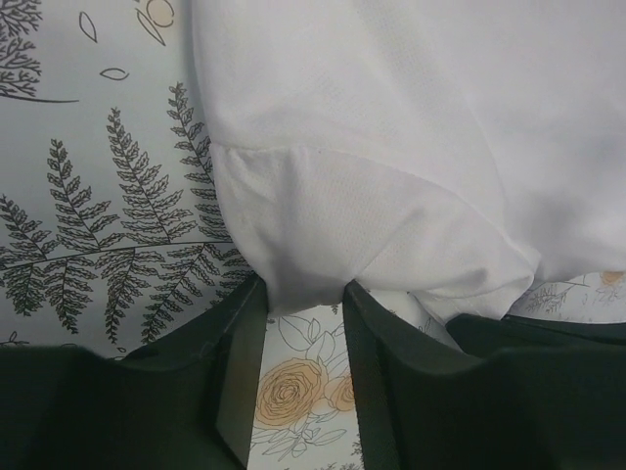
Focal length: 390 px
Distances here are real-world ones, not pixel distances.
Query: Measure how far point <43, 188> and point <146, 33> are from each other.
Result: 0.052 m.
Query: Can you tell how far point <607, 297> is from the camera?
Result: 0.318 m.
Query: Which is farther out, point <619, 306> or point <316, 172>?
Result: Point <619, 306>.
Query: Next: point <604, 342> or point <43, 188>, which is closer to the camera?
Result: Point <43, 188>.
Query: Point <146, 33> is how far from the camera?
Result: 0.106 m.
Query: Estimate the camera's range to point <40, 291>.
Result: 0.116 m.
Query: How far would I have to move to get from point <619, 306> to point <40, 291> in a straight line?
Result: 0.425 m.
